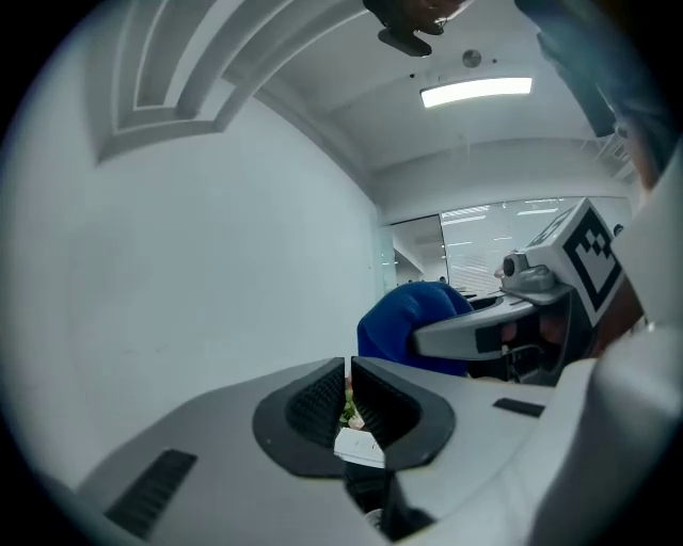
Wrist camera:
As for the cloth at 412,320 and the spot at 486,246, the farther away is the spot at 486,246.
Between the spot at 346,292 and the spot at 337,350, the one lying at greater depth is the spot at 346,292.
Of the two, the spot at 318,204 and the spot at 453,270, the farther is the spot at 453,270.
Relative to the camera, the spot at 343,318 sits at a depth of one hundred forty-three centimetres.
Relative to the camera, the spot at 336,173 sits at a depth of one hundred sixty-eight centimetres.
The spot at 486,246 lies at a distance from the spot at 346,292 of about two hundred fifty centimetres.
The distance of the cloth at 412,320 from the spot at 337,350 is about one hundred thirty-four centimetres.
